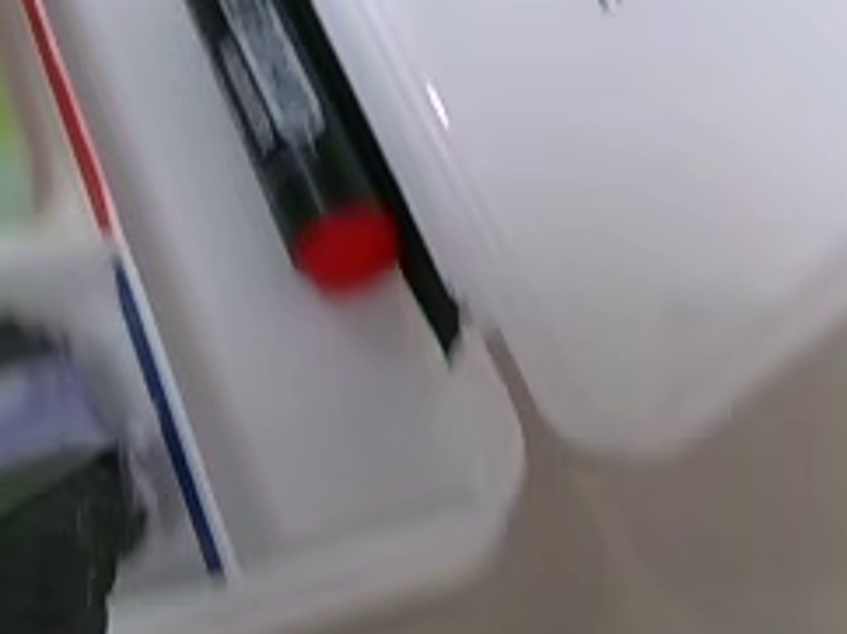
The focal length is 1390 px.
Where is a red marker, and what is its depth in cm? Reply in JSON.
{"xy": [341, 232], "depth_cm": 21.5}
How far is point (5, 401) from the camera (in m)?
0.195
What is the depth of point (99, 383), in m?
0.204
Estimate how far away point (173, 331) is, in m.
0.213
